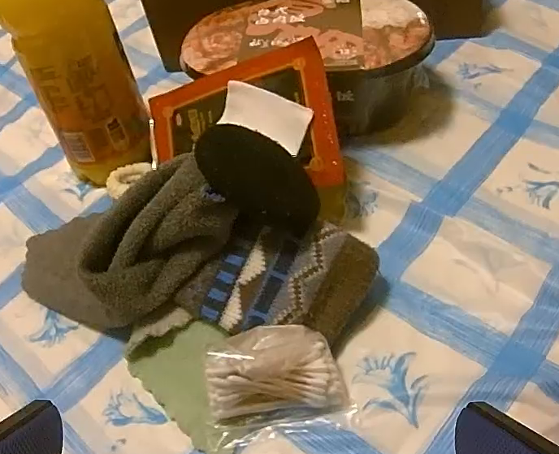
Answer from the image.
**How much further from the lens than point [145, 4] is point [137, 32]? (in millimeters) No need to be exact. Tell me briefly.**
145 mm farther.

**Point [513, 386] — depth? (in millimeters) No need to be exact. Tell me briefly.**
343 mm from the camera.

**I need the actual distance from point [145, 4] to point [513, 386], not the on-screen one. (in millimeters) No need to be exact. Tell me briefly.**
I get 483 mm.

**Camera-to-point [538, 304] range? (in millimeters) No need to be exact. Tell me briefly.**
Around 380 mm.

**What's the camera depth reading for point [441, 393]? (in millimeters) No need to be exact. Tell me briefly.**
The depth is 352 mm.

**Please tell me the depth of point [332, 322] as seen from the camera. (in millimeters) No need to be exact. Tell me briefly.**
Estimated at 379 mm.

**What's the straight distance from point [441, 393] over to point [538, 304]? (in millimeters) No need to be exact. Tell me briefly.**
Close to 94 mm.

